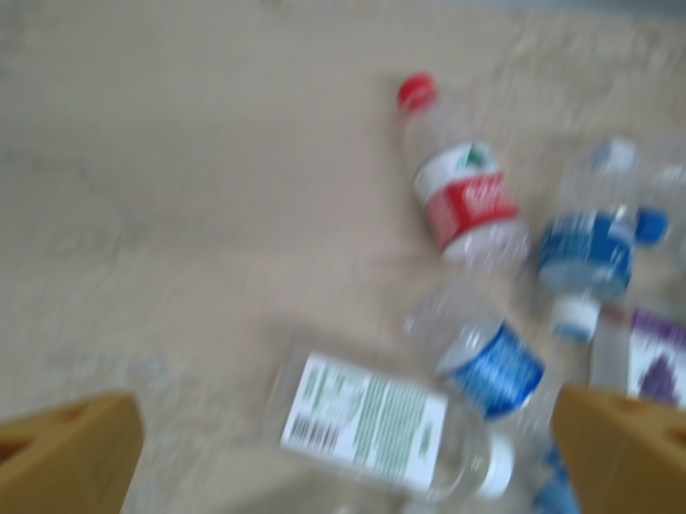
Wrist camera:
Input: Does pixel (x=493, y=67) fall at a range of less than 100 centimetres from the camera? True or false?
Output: True
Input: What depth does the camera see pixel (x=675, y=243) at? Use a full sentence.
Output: The distance from the camera to pixel (x=675, y=243) is 36.6 centimetres.
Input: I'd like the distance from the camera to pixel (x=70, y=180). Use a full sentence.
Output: From where the picture was taken, pixel (x=70, y=180) is about 30.5 centimetres away.
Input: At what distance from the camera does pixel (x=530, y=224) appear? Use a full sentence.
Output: Along the camera's viewing axis, pixel (x=530, y=224) is 37.1 centimetres out.
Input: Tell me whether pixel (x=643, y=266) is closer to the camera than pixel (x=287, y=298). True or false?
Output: False
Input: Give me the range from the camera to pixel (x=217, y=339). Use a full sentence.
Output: From the lens, pixel (x=217, y=339) is about 28.8 centimetres away.
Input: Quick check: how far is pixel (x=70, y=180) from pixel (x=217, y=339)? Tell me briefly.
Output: Straight-line distance, pixel (x=70, y=180) to pixel (x=217, y=339): 16.2 centimetres.
